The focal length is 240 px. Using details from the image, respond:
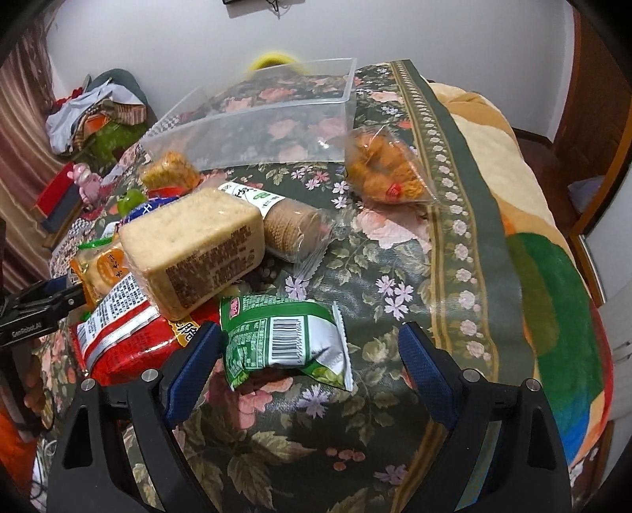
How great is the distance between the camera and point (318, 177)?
8.15 inches

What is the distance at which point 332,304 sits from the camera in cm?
14.1

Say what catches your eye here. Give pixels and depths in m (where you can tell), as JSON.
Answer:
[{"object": "fried-snack bag", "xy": [387, 170], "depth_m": 0.146}, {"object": "red packet", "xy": [123, 336], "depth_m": 0.102}, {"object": "biscuit roll", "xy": [288, 225], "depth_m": 0.142}, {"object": "coloured blanket", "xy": [545, 276]}, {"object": "bin", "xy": [269, 122], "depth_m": 0.191}, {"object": "floral cloth", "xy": [375, 276], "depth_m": 0.147}]

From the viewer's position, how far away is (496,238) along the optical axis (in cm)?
13.7

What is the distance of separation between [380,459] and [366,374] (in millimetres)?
45

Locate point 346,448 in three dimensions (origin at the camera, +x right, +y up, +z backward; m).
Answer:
(0.017, -0.084, -0.086)

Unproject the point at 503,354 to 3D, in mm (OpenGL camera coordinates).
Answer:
(107, -51, -96)

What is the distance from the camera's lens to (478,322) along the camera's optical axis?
0.370ft

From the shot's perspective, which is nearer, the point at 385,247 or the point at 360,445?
the point at 360,445

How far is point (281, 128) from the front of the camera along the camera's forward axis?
19.6 centimetres

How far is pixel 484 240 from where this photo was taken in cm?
13.8

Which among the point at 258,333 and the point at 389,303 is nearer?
the point at 258,333

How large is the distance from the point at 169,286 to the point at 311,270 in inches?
3.45

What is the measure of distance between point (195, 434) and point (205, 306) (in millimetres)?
71

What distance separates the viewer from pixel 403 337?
9.8 centimetres

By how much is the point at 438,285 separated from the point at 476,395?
0.289 feet

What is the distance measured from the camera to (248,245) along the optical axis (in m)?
0.130

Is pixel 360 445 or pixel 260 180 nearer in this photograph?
pixel 360 445
